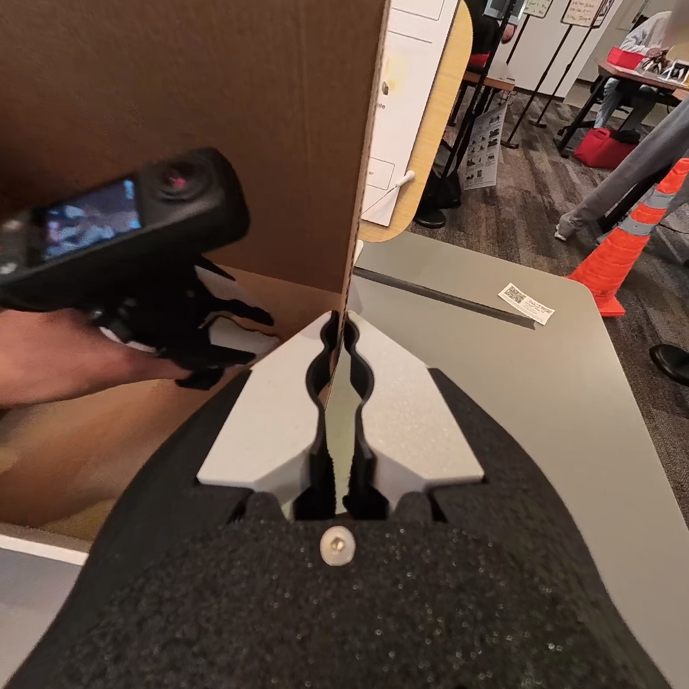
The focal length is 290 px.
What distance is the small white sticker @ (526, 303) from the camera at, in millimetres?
515 mm

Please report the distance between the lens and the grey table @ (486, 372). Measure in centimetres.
41.0 cm

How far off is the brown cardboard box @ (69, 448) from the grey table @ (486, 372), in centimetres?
47.6 cm

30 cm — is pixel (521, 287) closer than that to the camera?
no

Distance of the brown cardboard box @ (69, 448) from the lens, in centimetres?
27.1 cm

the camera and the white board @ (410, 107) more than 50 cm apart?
no

